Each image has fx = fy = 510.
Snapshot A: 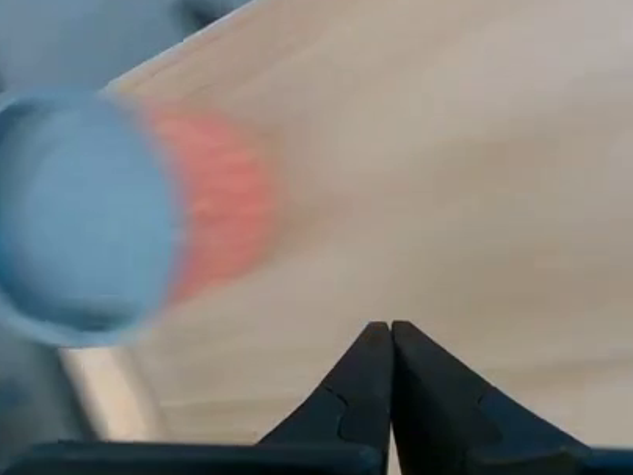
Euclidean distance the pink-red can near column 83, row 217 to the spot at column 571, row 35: 13.9 cm
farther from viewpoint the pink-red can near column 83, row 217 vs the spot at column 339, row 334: the spot at column 339, row 334
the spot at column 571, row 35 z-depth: 14.1 cm
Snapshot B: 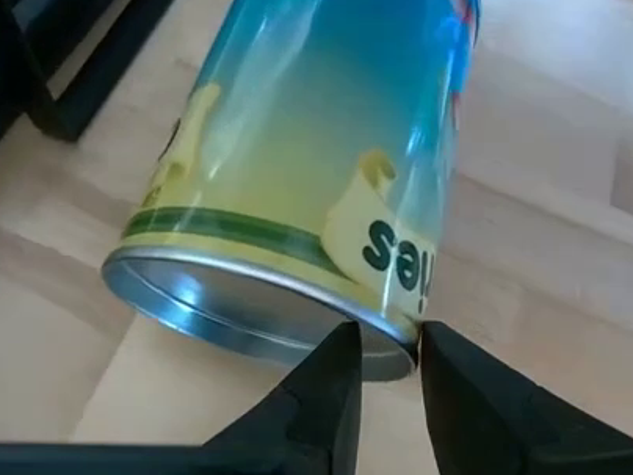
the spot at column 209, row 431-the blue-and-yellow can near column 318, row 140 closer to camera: the blue-and-yellow can near column 318, row 140
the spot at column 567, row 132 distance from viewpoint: 19.3 cm
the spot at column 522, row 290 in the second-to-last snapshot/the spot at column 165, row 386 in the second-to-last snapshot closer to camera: the spot at column 522, row 290 in the second-to-last snapshot
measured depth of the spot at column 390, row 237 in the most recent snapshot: 10.2 cm
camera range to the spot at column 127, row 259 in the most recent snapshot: 10.2 cm
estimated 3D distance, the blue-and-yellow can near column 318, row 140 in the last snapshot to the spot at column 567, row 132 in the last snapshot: 13.6 cm
